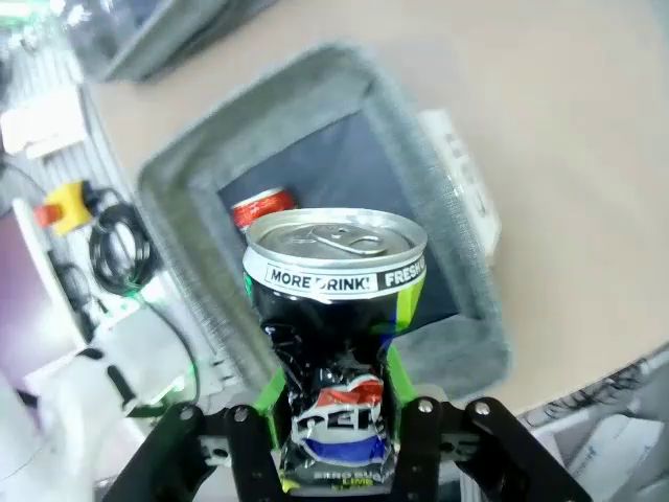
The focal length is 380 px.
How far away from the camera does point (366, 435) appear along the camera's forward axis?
11.0 centimetres

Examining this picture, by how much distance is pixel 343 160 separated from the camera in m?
0.317

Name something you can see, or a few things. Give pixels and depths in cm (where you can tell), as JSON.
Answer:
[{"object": "crushed dark can", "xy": [335, 335], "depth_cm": 11.0}, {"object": "red can", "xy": [262, 205]}]

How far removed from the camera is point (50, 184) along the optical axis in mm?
571

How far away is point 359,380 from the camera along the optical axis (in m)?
0.112

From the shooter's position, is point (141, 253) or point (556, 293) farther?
point (141, 253)

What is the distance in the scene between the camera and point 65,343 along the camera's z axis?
60.3 cm

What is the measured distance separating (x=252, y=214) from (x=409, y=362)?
198mm

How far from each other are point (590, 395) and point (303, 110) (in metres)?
1.497

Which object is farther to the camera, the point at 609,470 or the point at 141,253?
the point at 609,470

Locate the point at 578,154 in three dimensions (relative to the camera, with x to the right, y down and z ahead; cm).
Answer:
(21.8, -9.2, 27.8)

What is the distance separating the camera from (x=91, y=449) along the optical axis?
1.146 feet

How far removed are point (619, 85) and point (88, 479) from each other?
71.6 cm

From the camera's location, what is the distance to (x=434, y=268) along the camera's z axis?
0.324 metres

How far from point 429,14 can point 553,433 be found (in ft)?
5.215

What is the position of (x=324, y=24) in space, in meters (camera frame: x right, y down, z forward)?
(-0.009, -0.209, 0.293)

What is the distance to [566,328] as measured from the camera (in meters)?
0.322

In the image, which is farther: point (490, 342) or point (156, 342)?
point (156, 342)
